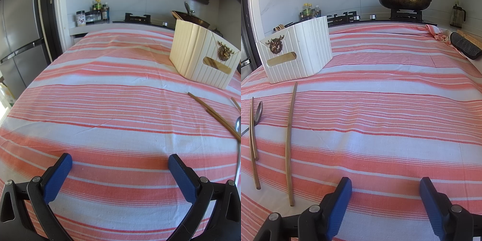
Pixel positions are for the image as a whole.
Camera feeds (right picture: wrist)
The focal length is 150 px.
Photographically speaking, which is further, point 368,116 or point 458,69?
point 458,69

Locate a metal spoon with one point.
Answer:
[258, 114]

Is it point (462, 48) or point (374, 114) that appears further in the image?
point (462, 48)

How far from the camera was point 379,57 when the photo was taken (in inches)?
12.65

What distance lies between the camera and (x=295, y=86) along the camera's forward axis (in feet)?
0.885

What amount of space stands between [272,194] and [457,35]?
59.1 cm

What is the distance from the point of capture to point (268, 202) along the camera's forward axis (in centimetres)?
11.1

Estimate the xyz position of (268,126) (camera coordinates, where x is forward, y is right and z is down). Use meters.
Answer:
(0.197, -0.145, 0.003)

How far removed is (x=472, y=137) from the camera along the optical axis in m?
0.130

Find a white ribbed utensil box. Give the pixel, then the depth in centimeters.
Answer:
(298,49), 25.7 centimeters

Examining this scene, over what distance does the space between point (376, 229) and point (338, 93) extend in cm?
19.0

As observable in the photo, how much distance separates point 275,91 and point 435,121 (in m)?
0.314

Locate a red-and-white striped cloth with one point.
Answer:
(399, 118)

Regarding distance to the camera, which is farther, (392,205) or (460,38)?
(460,38)

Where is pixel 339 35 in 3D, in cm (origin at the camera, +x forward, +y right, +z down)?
(58.4, -11.1, -38.6)

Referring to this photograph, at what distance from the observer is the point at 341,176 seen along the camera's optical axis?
0.125 meters

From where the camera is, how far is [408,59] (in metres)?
0.299

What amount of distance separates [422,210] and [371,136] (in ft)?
0.288

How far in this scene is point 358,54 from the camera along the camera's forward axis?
353 mm

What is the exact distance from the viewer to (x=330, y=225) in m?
0.062
